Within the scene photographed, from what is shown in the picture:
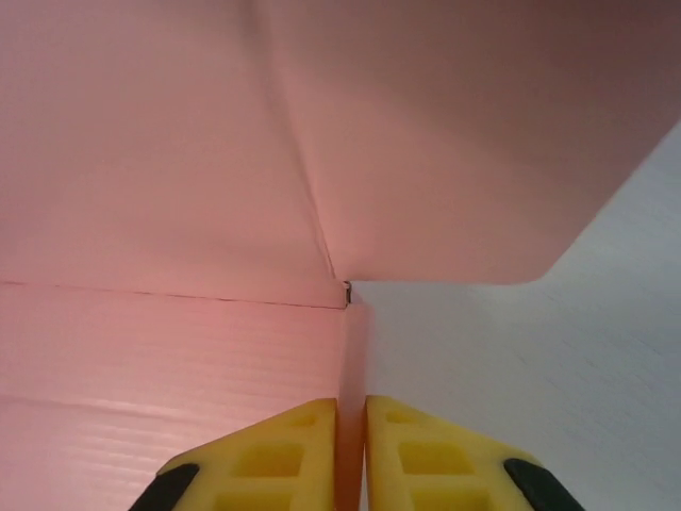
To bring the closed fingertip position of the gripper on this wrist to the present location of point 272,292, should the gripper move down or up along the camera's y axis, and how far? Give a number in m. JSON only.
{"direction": "up", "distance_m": 0.025}

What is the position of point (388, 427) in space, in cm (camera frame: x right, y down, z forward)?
(0.8, 3.1, 7.6)

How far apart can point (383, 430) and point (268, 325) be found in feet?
0.207

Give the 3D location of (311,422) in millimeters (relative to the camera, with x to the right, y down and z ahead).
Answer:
(-6, 32, 80)

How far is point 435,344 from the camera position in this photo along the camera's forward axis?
118mm

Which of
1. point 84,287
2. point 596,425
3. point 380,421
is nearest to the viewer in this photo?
point 380,421

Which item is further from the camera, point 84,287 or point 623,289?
point 84,287

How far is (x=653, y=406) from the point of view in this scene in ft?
0.355

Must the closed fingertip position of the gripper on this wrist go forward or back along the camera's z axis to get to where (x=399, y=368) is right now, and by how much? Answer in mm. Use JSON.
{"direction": "forward", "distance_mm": 25}

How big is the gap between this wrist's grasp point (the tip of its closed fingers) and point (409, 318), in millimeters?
36

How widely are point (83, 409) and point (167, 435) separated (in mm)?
31

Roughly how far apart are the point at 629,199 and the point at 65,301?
177 mm

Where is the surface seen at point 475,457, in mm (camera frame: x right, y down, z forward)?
(21, 32, 65)

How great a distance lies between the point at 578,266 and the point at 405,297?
0.048 metres

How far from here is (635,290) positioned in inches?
4.38

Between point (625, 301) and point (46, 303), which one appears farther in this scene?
point (46, 303)

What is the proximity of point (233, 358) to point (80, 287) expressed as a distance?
59mm

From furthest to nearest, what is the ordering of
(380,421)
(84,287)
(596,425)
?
1. (84,287)
2. (596,425)
3. (380,421)

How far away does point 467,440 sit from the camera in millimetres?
70

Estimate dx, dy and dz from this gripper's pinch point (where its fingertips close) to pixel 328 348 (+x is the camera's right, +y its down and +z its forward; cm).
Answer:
(-0.5, -0.8, 3.1)

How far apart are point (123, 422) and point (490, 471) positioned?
0.117m

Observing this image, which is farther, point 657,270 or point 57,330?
point 57,330

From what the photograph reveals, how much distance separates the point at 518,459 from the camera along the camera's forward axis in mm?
64

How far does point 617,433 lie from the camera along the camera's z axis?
0.109 m

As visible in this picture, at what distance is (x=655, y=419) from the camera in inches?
4.24

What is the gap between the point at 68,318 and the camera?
13.8 centimetres

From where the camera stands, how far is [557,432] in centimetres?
11.1
